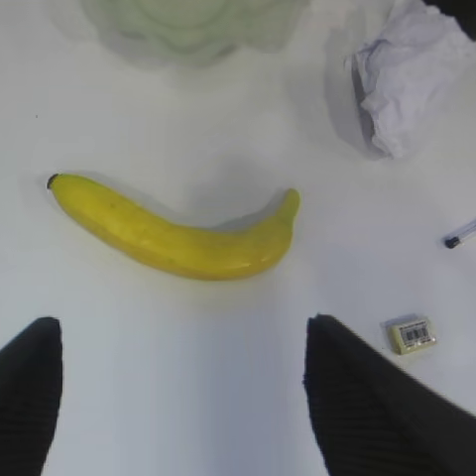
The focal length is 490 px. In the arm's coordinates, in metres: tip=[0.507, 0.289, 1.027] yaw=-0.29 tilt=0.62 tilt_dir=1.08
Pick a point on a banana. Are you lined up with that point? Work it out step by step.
Banana: at (196, 253)
Going straight down, the gripper lands at: (130, 343)
Gap right in the picture ~ 0.044 m
Gap up in the picture ~ 0.063 m
Picture right, in the arm's axes = (cos(yaw), sin(yaw)) = (cos(-0.29), sin(-0.29)) = (0.958, -0.286)
Picture up, in the arm's axes = (-sin(yaw), cos(yaw)) = (0.286, 0.958)
Move = gap right * picture right + gap up * picture up = 0.044 * (0.958, -0.286) + 0.063 * (0.286, 0.958) = (0.060, 0.048) m
Goal = tip + move = (0.507, 0.289) + (0.060, 0.048) = (0.567, 0.337) m
Length of the move = sqrt(0.060**2 + 0.048**2) = 0.077 m
Lined up (within 0.02 m)? 0.077 >= 0.02, so no
